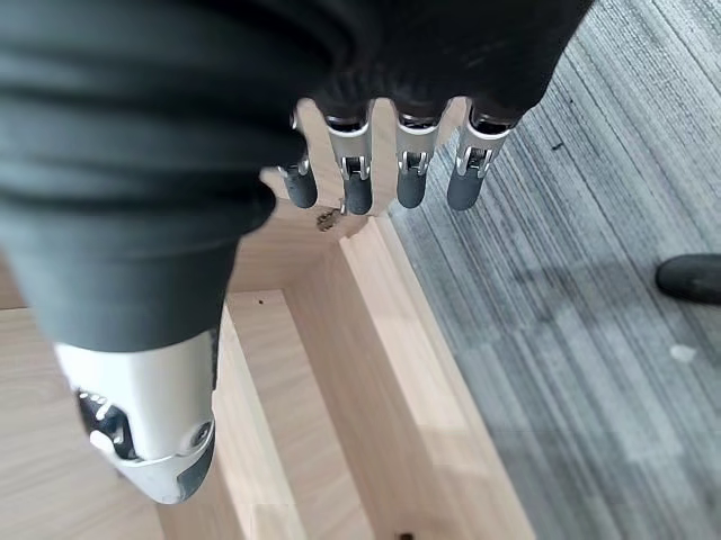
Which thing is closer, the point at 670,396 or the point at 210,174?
the point at 210,174

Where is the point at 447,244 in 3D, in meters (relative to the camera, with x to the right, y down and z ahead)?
(0.219, -0.085, 0.740)

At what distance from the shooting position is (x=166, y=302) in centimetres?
6.2

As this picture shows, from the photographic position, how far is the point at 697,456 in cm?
50.8

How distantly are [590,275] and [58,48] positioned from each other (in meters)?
0.70

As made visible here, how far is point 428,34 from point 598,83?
68.9 centimetres

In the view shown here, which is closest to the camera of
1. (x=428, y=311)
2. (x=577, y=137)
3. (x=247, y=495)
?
(x=247, y=495)

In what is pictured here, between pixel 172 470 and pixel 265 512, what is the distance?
36.5 centimetres

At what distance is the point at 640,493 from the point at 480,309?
0.38 metres

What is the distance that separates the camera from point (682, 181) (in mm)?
505

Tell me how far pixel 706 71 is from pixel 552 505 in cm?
72.7

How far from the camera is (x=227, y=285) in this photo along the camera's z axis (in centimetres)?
7.6

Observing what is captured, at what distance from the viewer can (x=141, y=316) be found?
63 millimetres

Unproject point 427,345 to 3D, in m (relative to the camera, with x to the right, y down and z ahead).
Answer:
(0.169, 0.121, 0.708)

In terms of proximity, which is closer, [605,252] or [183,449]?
[183,449]

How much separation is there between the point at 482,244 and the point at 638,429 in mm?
387

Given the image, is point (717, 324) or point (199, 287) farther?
point (717, 324)

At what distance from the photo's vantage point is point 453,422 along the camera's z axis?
0.68 metres

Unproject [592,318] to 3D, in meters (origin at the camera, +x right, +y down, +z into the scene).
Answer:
(0.412, 0.056, 0.588)

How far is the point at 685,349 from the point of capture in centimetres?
51.4

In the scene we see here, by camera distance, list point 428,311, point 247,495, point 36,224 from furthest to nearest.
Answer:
point 428,311
point 247,495
point 36,224

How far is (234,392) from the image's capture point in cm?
43.5

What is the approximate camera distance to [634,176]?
0.54m
